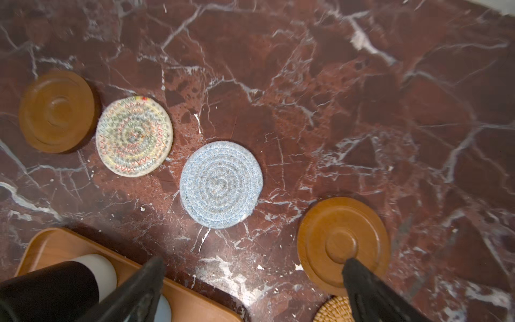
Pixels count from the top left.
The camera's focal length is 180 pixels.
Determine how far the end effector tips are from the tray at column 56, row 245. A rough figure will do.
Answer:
About 31 centimeters.
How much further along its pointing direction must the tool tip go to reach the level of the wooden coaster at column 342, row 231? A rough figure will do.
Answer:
About 10 centimeters.
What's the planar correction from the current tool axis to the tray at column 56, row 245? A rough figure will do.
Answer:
Left: 26 centimeters / down: 12 centimeters.
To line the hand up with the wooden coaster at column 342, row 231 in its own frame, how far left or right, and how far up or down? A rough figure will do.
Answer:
Right: 11 centimeters / down: 8 centimeters.
